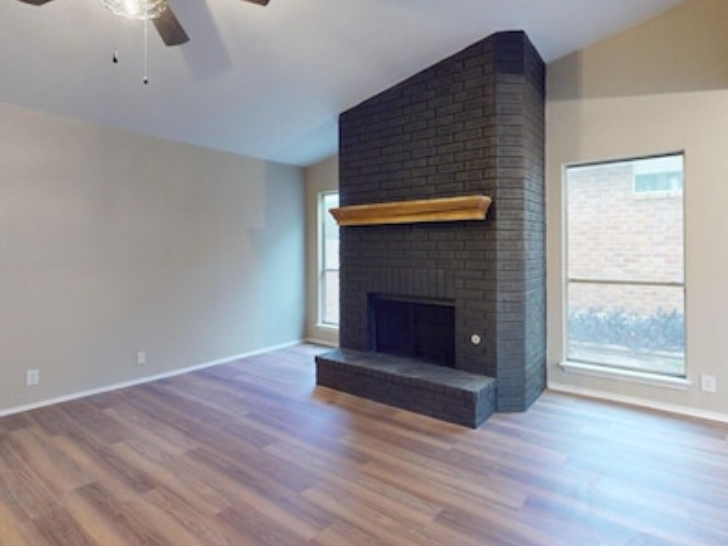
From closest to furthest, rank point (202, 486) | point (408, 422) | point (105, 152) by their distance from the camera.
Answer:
1. point (202, 486)
2. point (408, 422)
3. point (105, 152)

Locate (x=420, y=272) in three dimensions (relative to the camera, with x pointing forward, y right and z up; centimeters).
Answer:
(410, 49, 0)

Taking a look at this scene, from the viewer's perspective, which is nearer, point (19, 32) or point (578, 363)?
point (19, 32)

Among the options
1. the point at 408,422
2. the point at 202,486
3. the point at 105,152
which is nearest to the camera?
the point at 202,486

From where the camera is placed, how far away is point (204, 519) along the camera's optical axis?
2.13 m

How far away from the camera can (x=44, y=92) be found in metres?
3.35

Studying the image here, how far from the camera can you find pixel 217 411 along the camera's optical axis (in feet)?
11.7

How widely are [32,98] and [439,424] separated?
397cm

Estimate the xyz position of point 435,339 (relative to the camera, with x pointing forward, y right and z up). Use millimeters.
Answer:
(4210, 644, -624)

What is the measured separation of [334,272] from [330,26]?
3364 millimetres

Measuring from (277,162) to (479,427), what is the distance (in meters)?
4.01

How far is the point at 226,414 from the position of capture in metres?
3.49

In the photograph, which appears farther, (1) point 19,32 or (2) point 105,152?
(2) point 105,152

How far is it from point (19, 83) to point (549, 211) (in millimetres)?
4320

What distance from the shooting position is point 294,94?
4012 mm

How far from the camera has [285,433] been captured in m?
3.16

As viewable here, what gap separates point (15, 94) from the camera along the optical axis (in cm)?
331

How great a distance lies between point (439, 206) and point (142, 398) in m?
3.05

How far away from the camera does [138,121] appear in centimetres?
401

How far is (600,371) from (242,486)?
3046 millimetres

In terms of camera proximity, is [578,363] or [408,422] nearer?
[408,422]

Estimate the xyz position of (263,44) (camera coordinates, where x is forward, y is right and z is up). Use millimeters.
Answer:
(3230, -729, 1619)

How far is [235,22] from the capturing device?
117 inches
